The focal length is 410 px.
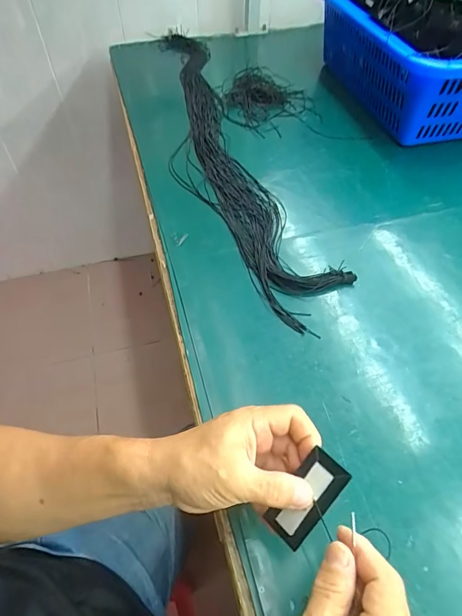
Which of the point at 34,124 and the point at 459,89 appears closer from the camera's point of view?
the point at 459,89

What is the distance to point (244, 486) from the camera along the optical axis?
11.35 inches

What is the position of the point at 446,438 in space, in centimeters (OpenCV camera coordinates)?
(21.2, 12.8, 39.9)

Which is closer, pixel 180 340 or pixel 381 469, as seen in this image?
pixel 381 469

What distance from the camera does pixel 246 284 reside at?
51.8 centimetres

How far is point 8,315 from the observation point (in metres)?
1.445

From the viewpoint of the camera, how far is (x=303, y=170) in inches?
26.66

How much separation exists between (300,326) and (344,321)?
5.3 cm

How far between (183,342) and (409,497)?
0.272 meters

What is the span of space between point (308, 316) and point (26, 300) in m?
1.282

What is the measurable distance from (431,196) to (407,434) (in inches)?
15.99

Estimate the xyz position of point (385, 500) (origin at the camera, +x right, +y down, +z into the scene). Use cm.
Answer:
(13.9, 17.3, 36.5)

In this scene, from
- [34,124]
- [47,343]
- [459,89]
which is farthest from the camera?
[47,343]

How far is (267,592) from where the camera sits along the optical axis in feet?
1.054

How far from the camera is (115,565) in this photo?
0.473 meters

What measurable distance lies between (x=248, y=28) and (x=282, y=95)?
0.358 meters

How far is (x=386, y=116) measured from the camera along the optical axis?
71.5cm

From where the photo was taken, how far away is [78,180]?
1.390 meters

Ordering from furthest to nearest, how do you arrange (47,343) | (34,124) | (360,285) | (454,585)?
(47,343) > (34,124) > (360,285) > (454,585)

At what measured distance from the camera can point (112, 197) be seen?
1451mm

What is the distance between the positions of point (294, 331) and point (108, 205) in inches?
46.77

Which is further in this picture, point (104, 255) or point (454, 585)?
point (104, 255)

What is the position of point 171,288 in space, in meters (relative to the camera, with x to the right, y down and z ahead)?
(-0.077, -0.026, 0.531)
